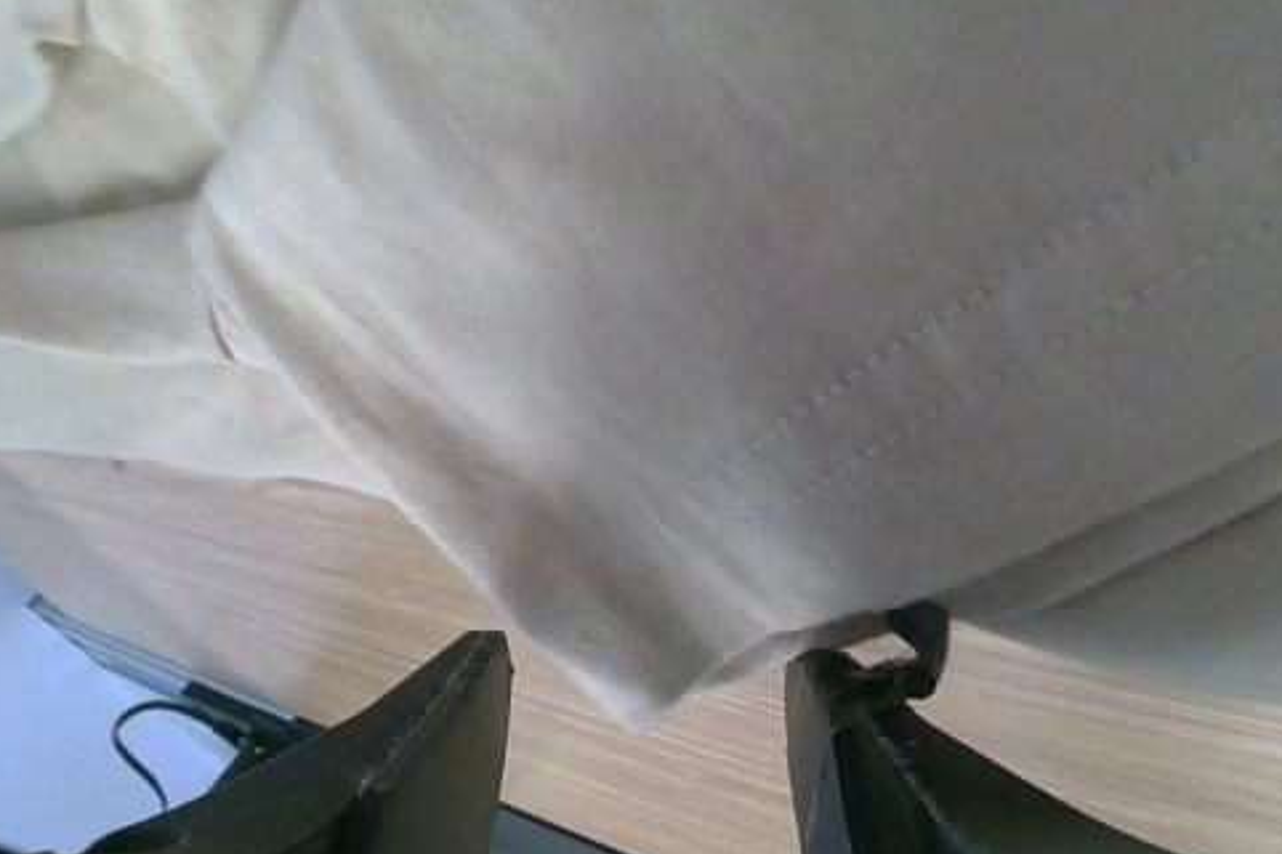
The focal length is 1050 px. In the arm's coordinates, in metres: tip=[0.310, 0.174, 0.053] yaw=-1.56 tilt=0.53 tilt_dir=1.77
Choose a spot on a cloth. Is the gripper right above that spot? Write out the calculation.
Cloth: at (775, 264)
Spot straight below the gripper: (658, 626)
Offset right in the image ~ 0.004 m
Offset up in the image ~ 0.057 m
Image right, in the arm's axes = (cos(yaw), sin(yaw)) = (cos(-1.56), sin(-1.56)) = (0.011, -1.000)
Image up, in the arm's axes = (-sin(yaw), cos(yaw)) = (1.000, 0.011)
Move = offset right * image right + offset up * image up = 0.004 * (0.011, -1.000) + 0.057 * (1.000, 0.011) = (0.057, -0.003) m
Target = tip + move = (0.310, 0.174) + (0.057, -0.003) = (0.367, 0.171) m
Distance to move = sqrt(0.057**2 + (-0.003)**2) = 0.057 m
Lined up (within 0.02 m)? 0.057 >= 0.02, so no
